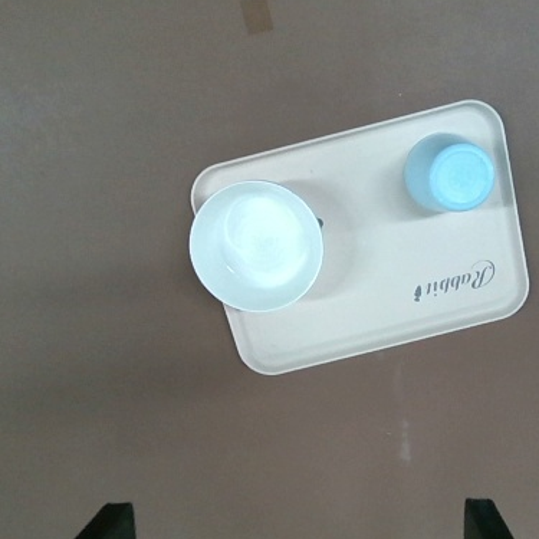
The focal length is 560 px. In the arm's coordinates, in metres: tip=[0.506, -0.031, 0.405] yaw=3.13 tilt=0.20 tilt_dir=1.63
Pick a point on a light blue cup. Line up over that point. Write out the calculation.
Light blue cup: at (450, 173)
Going straight down, the gripper lands at: (319, 258)
Offset right in the image ≈ 0.109 m
Offset up in the image ≈ 0.075 m
Image right, in the arm's axes = (cos(yaw), sin(yaw)) = (cos(3.13), sin(3.13)) = (-1.000, 0.012)
Image up, in the arm's axes = (-sin(yaw), cos(yaw)) = (-0.012, -1.000)
Move = offset right × image right + offset up × image up = 0.109 × (-1.000, 0.012) + 0.075 × (-0.012, -1.000) = (-0.110, -0.074) m
New position = tip + move = (0.506, -0.031) + (-0.110, -0.074) = (0.396, -0.105) m
Length of the move = √((-0.110)² + (-0.074)²) = 0.133 m
Lined up before the move (within 0.02 m)? 0.133 ≥ 0.02, so no
